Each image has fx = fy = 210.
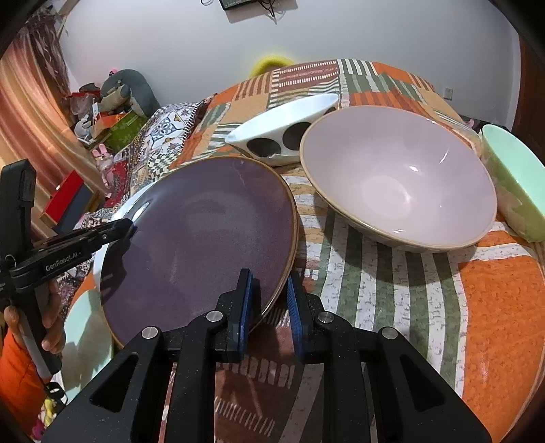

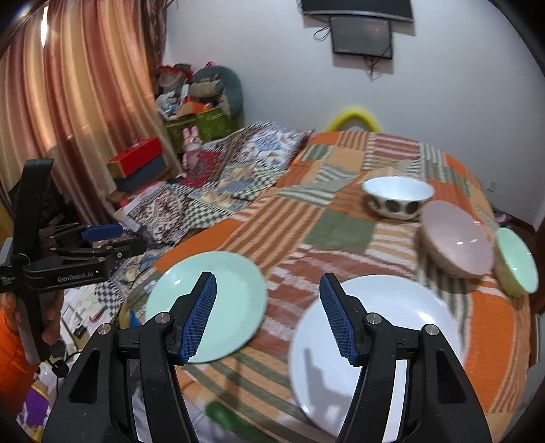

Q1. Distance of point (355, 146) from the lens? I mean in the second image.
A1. Approximately 0.674 m.

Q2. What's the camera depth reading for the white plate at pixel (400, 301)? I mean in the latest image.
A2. Close to 0.205 m.

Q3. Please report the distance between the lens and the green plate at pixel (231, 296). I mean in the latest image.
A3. Looks like 0.280 m.

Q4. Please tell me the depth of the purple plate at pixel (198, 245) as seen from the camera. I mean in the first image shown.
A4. Its depth is about 0.175 m.

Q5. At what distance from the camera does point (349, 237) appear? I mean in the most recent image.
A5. Estimated at 0.325 m.

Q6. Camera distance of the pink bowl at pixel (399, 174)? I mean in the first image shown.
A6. Its depth is about 0.163 m.

